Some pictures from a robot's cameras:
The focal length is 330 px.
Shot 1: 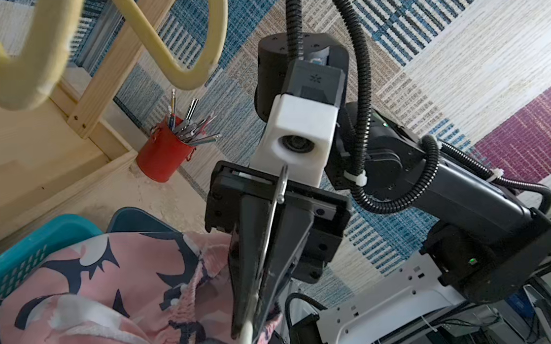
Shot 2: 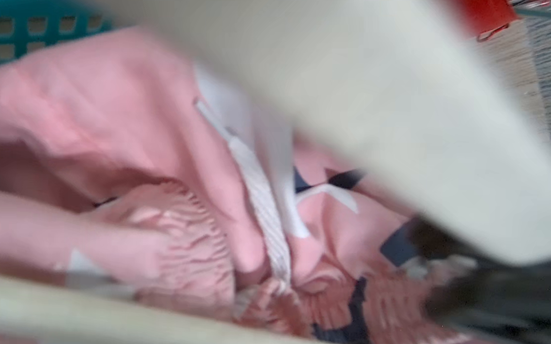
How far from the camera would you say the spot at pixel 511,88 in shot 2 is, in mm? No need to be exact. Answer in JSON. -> {"result_mm": 510}
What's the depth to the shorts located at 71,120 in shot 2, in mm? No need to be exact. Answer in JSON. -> {"result_mm": 78}
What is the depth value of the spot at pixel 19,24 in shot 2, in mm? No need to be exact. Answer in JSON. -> {"result_mm": 92}
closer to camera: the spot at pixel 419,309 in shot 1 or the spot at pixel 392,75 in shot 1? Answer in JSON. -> {"result": "spot at pixel 419,309 in shot 1"}
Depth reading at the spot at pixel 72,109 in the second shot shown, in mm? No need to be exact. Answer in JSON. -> {"result_mm": 77}
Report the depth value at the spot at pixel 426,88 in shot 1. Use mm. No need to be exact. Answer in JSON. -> {"result_mm": 675}
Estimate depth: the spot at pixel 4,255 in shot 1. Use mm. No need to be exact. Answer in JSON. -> {"result_mm": 260}
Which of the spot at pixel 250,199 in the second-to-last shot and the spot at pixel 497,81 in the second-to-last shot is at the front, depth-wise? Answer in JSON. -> {"result": "spot at pixel 250,199 in the second-to-last shot"}
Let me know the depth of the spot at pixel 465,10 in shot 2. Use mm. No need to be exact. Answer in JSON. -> {"result_mm": 404}
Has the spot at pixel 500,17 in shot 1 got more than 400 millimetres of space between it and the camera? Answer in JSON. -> {"result": true}
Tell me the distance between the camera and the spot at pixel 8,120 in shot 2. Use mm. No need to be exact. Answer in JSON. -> {"result_mm": 73}
